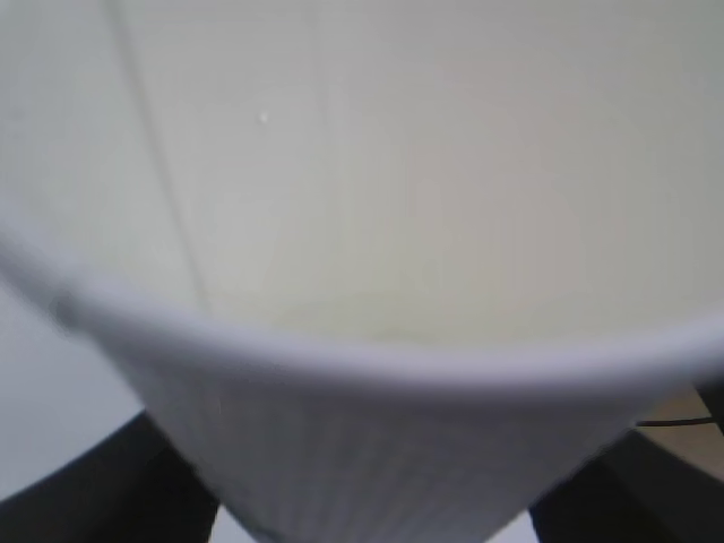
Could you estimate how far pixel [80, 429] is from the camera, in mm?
It's 322 millimeters away.
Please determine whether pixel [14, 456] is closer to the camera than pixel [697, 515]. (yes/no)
no
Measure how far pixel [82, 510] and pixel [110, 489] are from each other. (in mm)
Around 6 millimeters.
